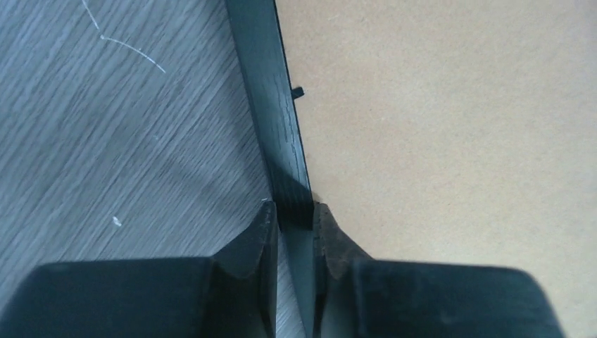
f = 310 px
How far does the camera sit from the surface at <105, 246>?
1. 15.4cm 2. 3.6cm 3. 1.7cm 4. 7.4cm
1. 15.4cm
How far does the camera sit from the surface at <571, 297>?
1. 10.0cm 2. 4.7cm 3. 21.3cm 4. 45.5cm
3. 21.3cm
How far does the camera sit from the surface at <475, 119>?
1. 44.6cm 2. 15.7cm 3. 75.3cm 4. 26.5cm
2. 15.7cm
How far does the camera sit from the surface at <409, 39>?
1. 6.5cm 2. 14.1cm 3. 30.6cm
2. 14.1cm
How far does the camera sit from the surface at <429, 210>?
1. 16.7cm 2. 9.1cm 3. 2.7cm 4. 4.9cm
1. 16.7cm
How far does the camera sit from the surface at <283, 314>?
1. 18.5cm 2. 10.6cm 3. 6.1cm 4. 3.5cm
1. 18.5cm
